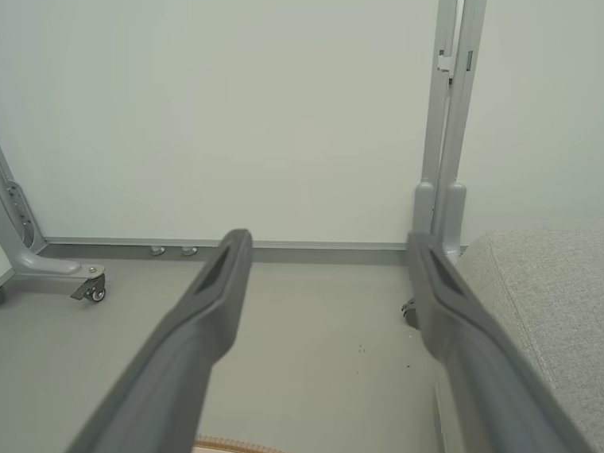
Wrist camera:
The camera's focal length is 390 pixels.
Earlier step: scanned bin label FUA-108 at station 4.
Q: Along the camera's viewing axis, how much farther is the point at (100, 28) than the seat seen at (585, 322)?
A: Approx. 40.3 cm.
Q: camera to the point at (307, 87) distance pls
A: Approx. 74.6 cm.
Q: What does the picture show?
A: A two-fingered gripper reaches over a grey floor towards white panels on wheeled metal frames.
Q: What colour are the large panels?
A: The large panels are white.
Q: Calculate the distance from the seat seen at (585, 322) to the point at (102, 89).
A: Approx. 87.7 cm.
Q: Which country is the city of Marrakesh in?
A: Marrakesh is in Morocco.
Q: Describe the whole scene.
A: Two grey gripper fingers point forward over a plain grey floor. White panels in grey metal frames with casters fill the background. A fabric-covered piece that looks like furniture sits on the right, and the edge of something with a zip-like trim shows at the bottom.
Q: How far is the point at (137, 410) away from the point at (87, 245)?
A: Approx. 111.9 cm.
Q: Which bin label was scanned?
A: The scanned bin label was FUA-108.
